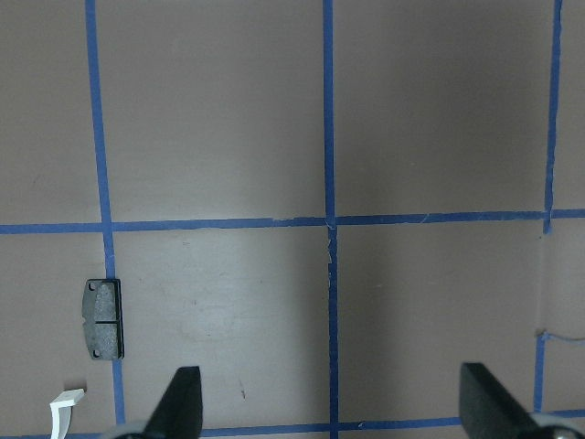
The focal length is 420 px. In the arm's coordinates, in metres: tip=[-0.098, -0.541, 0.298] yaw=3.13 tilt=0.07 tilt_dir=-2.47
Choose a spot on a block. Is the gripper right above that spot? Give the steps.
Block: pixel (103, 318)
Where the gripper would land: (294, 254)
Offset right in the image ≈ -0.207 m
Offset up in the image ≈ -0.063 m
Image right, in the arm's axes = (cos(yaw), sin(yaw)) = (cos(3.13), sin(3.13)) = (-1.000, 0.012)
Image up, in the arm's axes = (-sin(yaw), cos(yaw)) = (-0.012, -1.000)
Move = offset right × image right + offset up × image up = -0.207 × (-1.000, 0.012) + (-0.063) × (-0.012, -1.000) = (0.208, 0.061) m
New position = tip + move = (-0.098, -0.541) + (0.208, 0.061) = (0.110, -0.480) m
Length of the move = √(0.208² + 0.061²) = 0.217 m
Lined up (within 0.02 m)? 0.217 ≥ 0.02, so no
